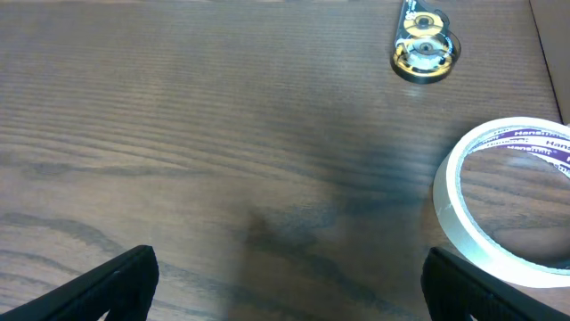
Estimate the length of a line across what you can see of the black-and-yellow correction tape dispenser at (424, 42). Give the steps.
True span ≈ 4.8 cm
Endpoints: (395, 36), (460, 50)
Span in the image = √((460 - 395)² + (50 - 36)²) = 66 px
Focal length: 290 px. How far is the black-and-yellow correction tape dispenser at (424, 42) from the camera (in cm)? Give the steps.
Distance = focal length · true span / span in the image = 290 · 4.8 / 66 = 21.1 cm
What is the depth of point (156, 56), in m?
0.264
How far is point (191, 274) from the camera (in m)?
0.176
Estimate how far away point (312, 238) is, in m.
0.176
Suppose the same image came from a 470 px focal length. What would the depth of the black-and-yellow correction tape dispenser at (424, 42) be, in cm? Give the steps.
Distance = focal length · true span / span in the image = 470 · 4.8 / 66 = 34.2 cm
